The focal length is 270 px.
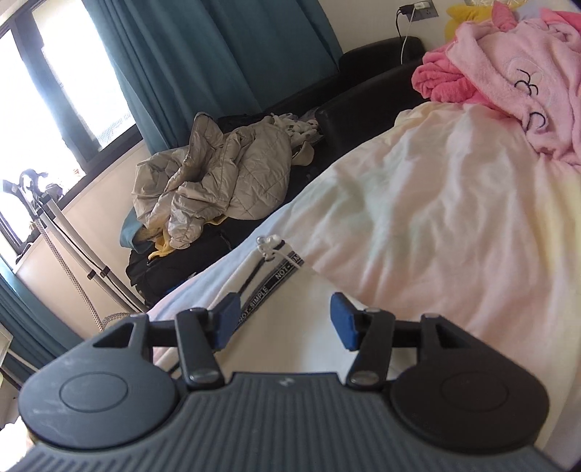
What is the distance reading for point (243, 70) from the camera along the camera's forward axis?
1217 mm

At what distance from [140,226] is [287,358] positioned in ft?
3.375

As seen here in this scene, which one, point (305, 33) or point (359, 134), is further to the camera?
point (305, 33)

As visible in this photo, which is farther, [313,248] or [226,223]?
[226,223]

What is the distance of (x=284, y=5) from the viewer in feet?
3.789

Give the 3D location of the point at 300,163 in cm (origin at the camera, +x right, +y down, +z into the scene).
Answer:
(5.5, -25.1, 94.6)

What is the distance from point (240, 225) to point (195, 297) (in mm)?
600

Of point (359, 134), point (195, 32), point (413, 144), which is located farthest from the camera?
point (195, 32)

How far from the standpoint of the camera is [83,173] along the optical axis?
1.208m

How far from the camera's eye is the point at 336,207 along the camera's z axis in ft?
1.065

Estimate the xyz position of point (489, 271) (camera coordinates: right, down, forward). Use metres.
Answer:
(0.172, 0.032, 0.178)

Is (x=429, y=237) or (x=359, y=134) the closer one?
(x=429, y=237)

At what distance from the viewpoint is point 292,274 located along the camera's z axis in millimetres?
254

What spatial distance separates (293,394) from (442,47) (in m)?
0.635

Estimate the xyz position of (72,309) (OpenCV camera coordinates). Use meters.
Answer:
(-1.292, 0.461, 1.226)

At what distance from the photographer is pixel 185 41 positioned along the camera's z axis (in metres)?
1.039

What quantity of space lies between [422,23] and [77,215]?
1941 millimetres

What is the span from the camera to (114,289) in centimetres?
118.0

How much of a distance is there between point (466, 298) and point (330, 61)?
1.669m

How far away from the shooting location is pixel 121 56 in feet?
2.959

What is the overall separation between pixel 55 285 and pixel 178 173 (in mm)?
1138

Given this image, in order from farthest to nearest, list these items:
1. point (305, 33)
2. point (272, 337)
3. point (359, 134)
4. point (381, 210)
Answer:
1. point (305, 33)
2. point (359, 134)
3. point (381, 210)
4. point (272, 337)

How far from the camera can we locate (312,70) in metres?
1.390
